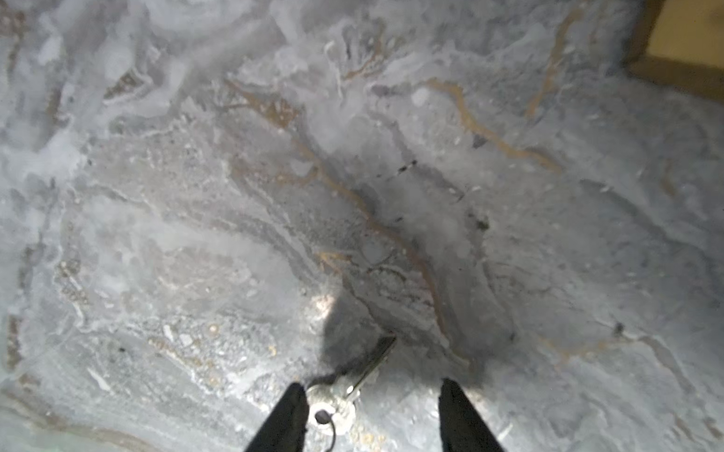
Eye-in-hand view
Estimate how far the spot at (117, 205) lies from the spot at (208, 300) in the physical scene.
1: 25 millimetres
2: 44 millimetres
2
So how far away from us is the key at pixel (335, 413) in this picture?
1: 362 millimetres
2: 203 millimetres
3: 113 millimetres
3
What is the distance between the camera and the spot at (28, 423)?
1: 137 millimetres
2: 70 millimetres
1
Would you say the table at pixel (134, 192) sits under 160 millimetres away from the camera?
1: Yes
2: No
1
